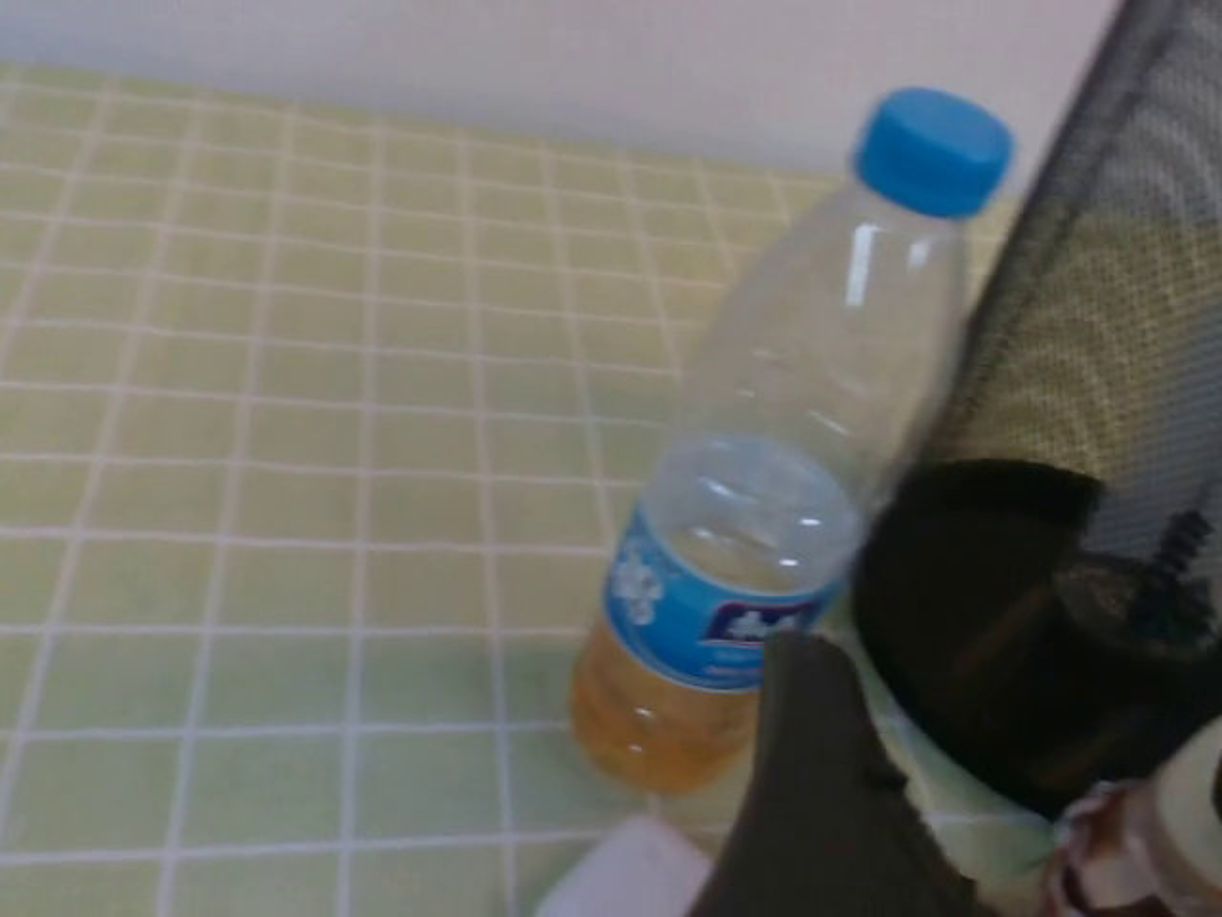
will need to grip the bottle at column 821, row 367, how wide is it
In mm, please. approx. 58 mm
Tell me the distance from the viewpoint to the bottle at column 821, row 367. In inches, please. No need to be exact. approx. 10 in
